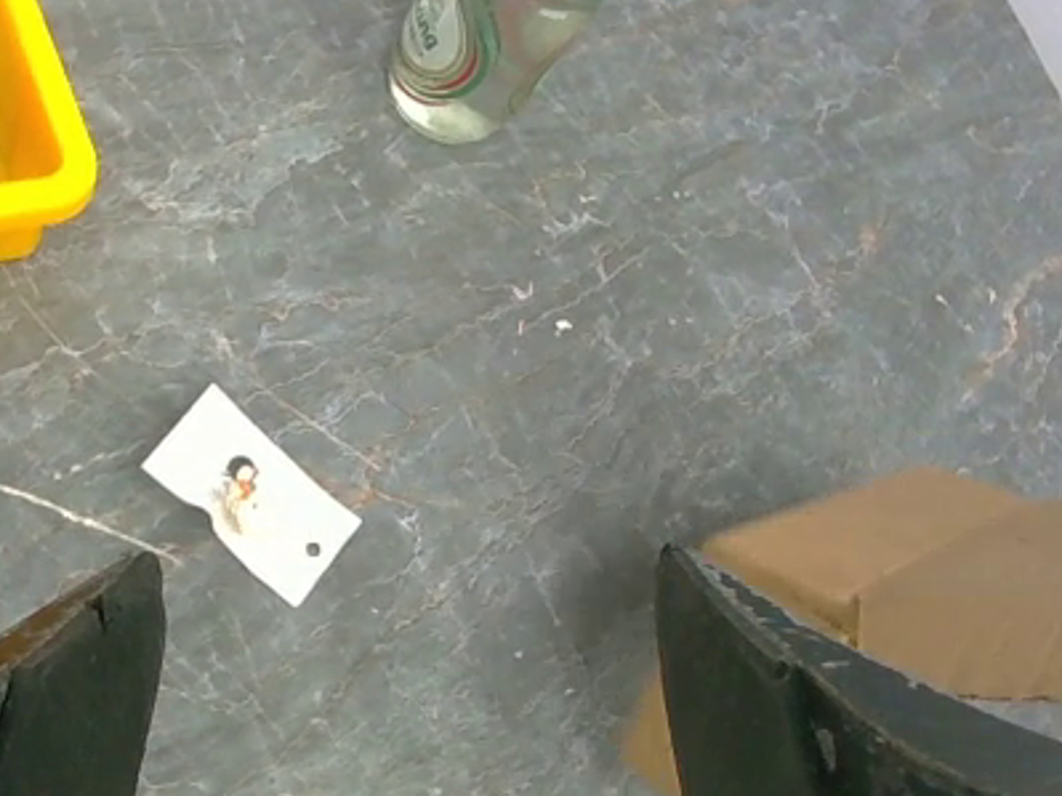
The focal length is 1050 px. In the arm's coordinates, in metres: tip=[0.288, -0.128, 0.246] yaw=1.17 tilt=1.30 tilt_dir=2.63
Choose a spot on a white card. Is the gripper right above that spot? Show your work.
White card: pixel (219, 464)
Where the gripper would land: (153, 759)
Offset right in the picture ~ 0.012 m
Offset up in the picture ~ 0.104 m
Picture right, in the arm's axes = (cos(yaw), sin(yaw)) = (cos(1.17), sin(1.17)) = (0.390, 0.921)
Picture up, in the arm's axes = (-sin(yaw), cos(yaw)) = (-0.921, 0.390)
Move = offset right * picture right + offset up * picture up = 0.012 * (0.390, 0.921) + 0.104 * (-0.921, 0.390) = (-0.091, 0.052) m
New position = tip + move = (0.288, -0.128) + (-0.091, 0.052) = (0.197, -0.076) m
Distance to move = sqrt((-0.091)**2 + 0.052**2) = 0.105 m
Lined up (within 0.02 m)? 0.105 >= 0.02, so no
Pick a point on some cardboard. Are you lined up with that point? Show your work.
Cardboard: pixel (994, 595)
Where the gripper would land: (153, 759)
Offset right in the picture ~ 0.190 m
Offset up in the picture ~ 0.029 m
Picture right, in the arm's axes = (cos(yaw), sin(yaw)) = (cos(1.17), sin(1.17)) = (0.390, 0.921)
Picture up, in the arm's axes = (-sin(yaw), cos(yaw)) = (-0.921, 0.390)
Move = offset right * picture right + offset up * picture up = 0.190 * (0.390, 0.921) + 0.029 * (-0.921, 0.390) = (0.047, 0.186) m
New position = tip + move = (0.288, -0.128) + (0.047, 0.186) = (0.335, 0.058) m
Distance to move = sqrt(0.047**2 + 0.186**2) = 0.192 m
Lined up (within 0.02 m)? 0.192 >= 0.02, so no
